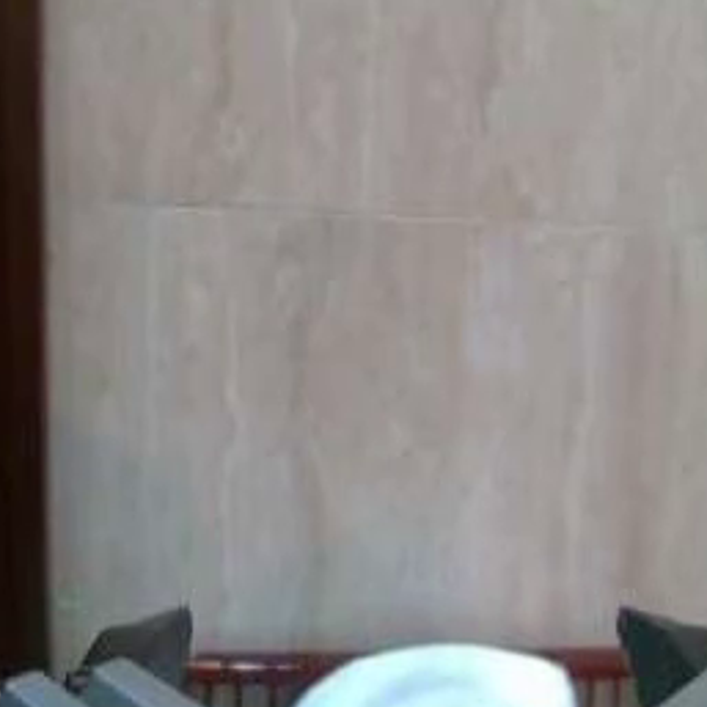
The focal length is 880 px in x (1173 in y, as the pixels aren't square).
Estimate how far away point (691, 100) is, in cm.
53.2
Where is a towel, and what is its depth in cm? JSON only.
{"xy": [425, 697], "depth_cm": 48.0}
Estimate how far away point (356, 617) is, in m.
0.531
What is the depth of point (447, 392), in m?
0.527
